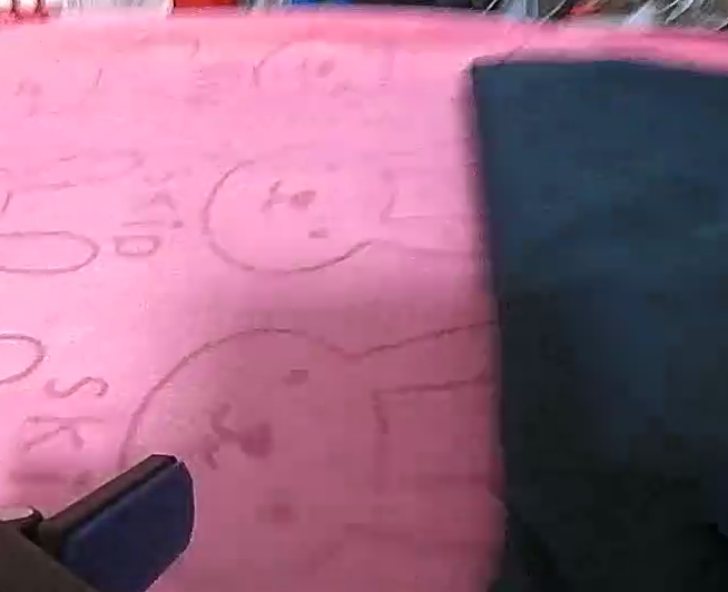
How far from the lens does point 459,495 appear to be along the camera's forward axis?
0.171m

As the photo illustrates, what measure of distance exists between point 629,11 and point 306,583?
0.337 meters

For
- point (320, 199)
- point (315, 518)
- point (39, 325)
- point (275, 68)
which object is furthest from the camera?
point (275, 68)

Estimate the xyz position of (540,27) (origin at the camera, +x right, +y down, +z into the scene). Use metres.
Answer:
(0.077, -0.121, 0.355)

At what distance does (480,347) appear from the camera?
0.206 m

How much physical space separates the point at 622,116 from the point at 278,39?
0.160 meters

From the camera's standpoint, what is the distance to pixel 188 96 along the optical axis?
312mm

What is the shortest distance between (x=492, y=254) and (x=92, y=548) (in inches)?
5.59

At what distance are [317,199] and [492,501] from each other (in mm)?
122

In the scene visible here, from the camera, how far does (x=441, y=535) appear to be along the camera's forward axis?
16.3 centimetres

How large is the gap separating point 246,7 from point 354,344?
0.728 feet

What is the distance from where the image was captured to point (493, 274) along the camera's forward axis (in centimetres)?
21.5

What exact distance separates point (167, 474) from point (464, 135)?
0.629 feet

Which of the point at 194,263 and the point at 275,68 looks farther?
the point at 275,68

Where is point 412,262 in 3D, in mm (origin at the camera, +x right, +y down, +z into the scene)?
(13, -10, 233)

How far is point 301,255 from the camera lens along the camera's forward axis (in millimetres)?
236

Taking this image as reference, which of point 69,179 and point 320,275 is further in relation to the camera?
point 69,179

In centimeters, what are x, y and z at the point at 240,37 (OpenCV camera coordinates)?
(-5.5, -11.1, 34.7)

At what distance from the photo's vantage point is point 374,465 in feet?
0.586

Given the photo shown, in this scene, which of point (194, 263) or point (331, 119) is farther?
point (331, 119)

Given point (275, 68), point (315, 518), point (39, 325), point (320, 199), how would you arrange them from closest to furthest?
point (315, 518)
point (39, 325)
point (320, 199)
point (275, 68)

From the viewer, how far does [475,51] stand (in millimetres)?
342

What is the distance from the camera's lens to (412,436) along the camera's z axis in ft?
0.604
